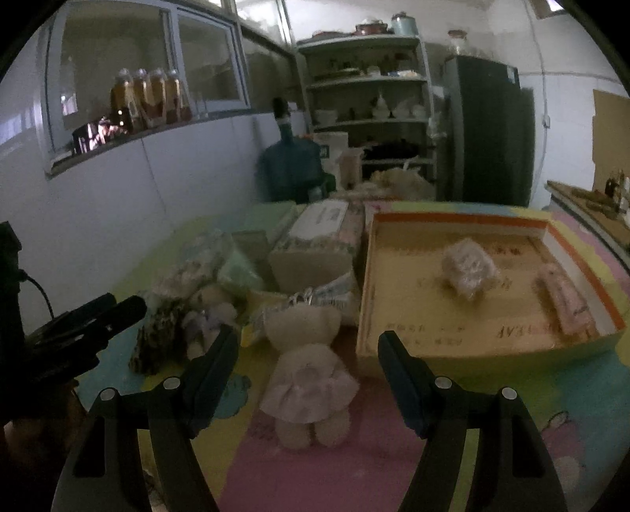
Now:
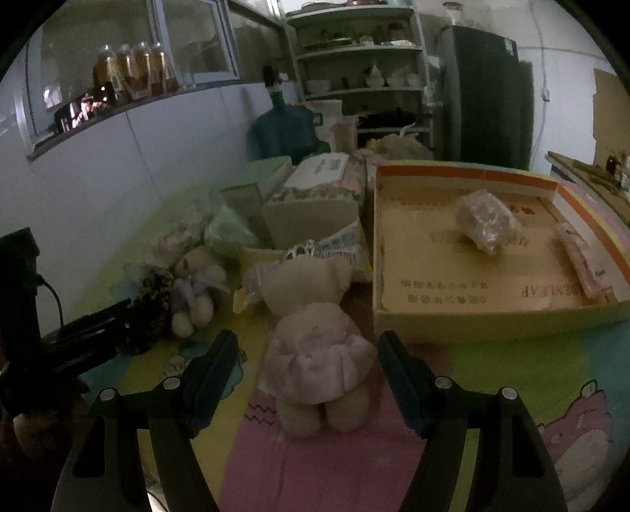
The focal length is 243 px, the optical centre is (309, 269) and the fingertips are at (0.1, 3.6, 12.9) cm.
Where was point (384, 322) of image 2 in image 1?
[365, 362]
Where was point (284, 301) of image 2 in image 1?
[284, 340]
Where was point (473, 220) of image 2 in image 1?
[456, 269]
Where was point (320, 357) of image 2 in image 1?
[312, 387]
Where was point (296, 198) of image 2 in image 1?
[298, 248]
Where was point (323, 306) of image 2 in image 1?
[317, 346]
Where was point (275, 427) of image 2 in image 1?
[273, 442]
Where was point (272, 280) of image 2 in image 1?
[275, 322]
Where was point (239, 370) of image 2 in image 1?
[244, 393]
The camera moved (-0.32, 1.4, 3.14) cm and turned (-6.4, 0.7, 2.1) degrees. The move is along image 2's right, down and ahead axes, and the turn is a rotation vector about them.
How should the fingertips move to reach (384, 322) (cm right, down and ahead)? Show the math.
Match in image 1: (365, 362)
Lens distortion: small
With the camera's turn undone = (365, 362) rotated by (6.4, -0.7, -2.1) degrees = (363, 330)
Parallax in x = 363 - 384 = -21 px
Pixels from centre = 363 - 309 = 54 px
Depth = (focal length * move right - pixels from centre * move ahead) / parallax = (243 * (-0.32) - 54 * 3.14) / (-21) = (-77.76 - 169.56) / (-21) = -247.32 / (-21) = 11.8 cm
Right of the camera ~ 3.8 cm
Down from the camera ~ 2.7 cm
Offset = (right, down, depth) - fingertips = (3.8, 2.7, 11.8) - (0.1, 3.6, 12.9) = (3.7, -0.9, -1.1) cm
Would the fingertips close on that exact spot? maybe
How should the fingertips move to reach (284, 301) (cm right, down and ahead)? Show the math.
Match in image 1: (284, 340)
Lens distortion: too large to triangulate
Depth ~ 14.1 cm
Right of the camera = (x - centre x) * depth / focal length = (284 - 309) * 14.1 / 243 = -1.5 cm
Down from the camera = (y - centre y) * depth / focal length = (301 - 269) * 14.1 / 243 = 1.9 cm
Offset = (right, down, depth) - fingertips = (-1.5, 1.9, 14.1) - (0.1, 3.6, 12.9) = (-1.6, -1.7, 1.2) cm
Would the fingertips close on that exact spot? no
